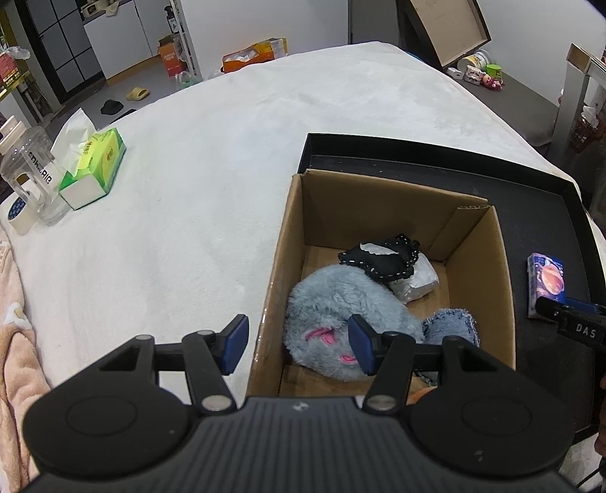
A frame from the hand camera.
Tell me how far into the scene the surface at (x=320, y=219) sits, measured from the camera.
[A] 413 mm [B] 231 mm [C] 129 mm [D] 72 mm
[B] 231 mm
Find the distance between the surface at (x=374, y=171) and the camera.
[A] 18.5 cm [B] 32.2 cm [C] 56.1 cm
[B] 32.2 cm
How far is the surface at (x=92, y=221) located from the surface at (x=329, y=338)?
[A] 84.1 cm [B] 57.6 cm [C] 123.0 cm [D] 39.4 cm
[D] 39.4 cm
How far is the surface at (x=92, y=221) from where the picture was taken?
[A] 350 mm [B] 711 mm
[A] 350 mm
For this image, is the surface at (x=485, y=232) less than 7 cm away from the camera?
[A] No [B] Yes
[A] No
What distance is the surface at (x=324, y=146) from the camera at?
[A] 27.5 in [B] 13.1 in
[B] 13.1 in
